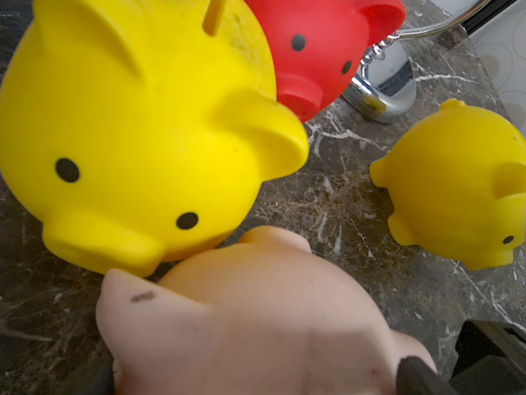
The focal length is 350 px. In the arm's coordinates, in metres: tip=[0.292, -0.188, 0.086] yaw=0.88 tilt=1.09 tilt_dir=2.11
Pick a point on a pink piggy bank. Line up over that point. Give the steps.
Pink piggy bank: at (254, 326)
Going straight down, the gripper lands at: (251, 377)
Offset right in the picture ≈ -0.006 m
Offset up in the picture ≈ 0.011 m
Picture right, in the arm's axes = (cos(yaw), sin(yaw)) = (cos(0.88), sin(0.88)) = (0.637, 0.771)
Picture up, in the arm's axes = (-sin(yaw), cos(yaw)) = (-0.771, 0.637)
Move = offset right × picture right + offset up × picture up = -0.006 × (0.637, 0.771) + 0.011 × (-0.771, 0.637) = (-0.012, 0.002) m
Goal = tip + move = (0.292, -0.188) + (-0.012, 0.002) = (0.280, -0.186) m
Length of the move = √((-0.012)² + 0.002²) = 0.012 m
Lined up before the move (within 0.02 m)? 0.012 < 0.02, so yes
